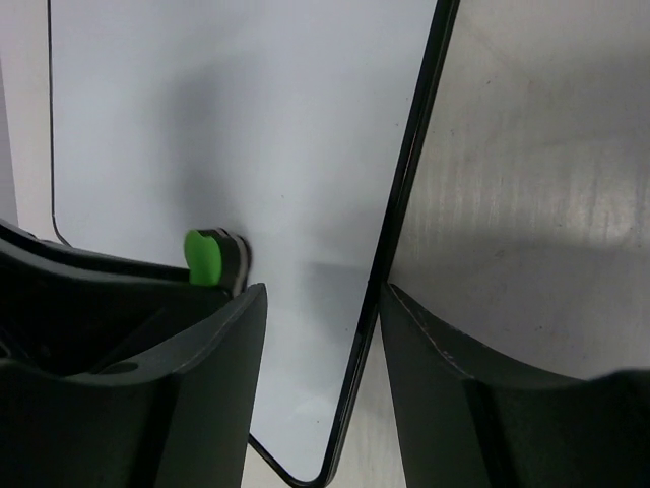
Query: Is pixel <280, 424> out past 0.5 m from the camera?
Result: No.
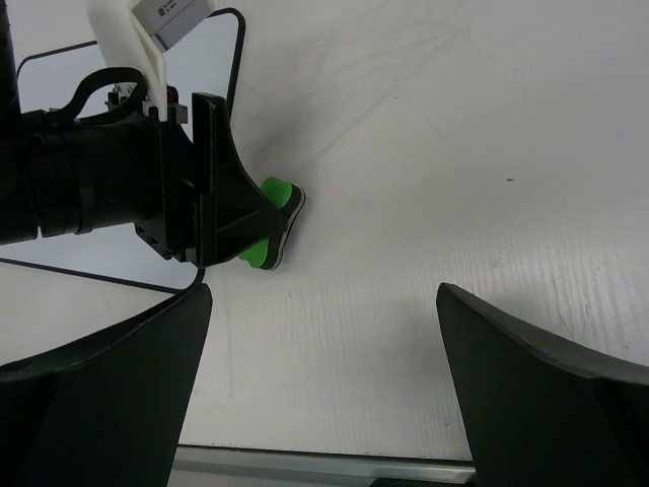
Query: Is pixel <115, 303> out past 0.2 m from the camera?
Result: Yes.
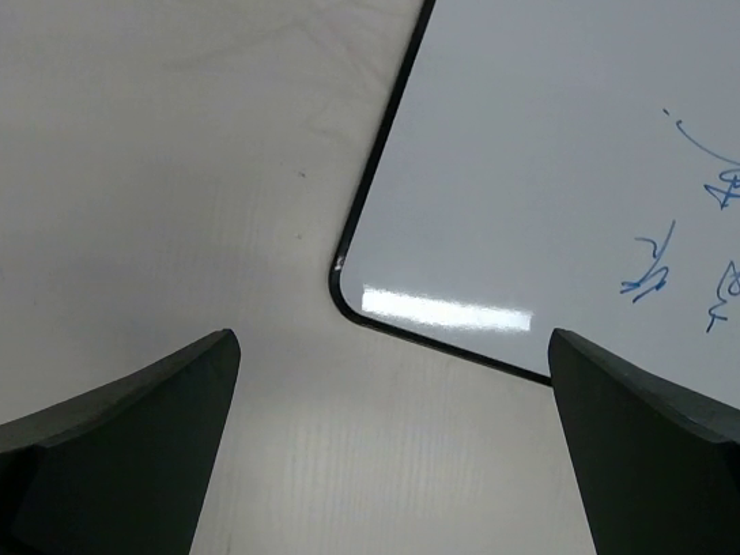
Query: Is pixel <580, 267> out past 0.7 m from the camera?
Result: No.
